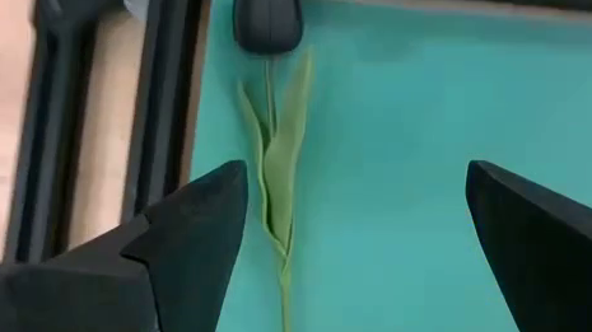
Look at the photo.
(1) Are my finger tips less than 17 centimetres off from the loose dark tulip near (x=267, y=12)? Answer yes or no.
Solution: Yes
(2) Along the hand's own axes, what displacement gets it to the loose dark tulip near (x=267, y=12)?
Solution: Left 3.7 centimetres; up 3.3 centimetres; forward 10.1 centimetres
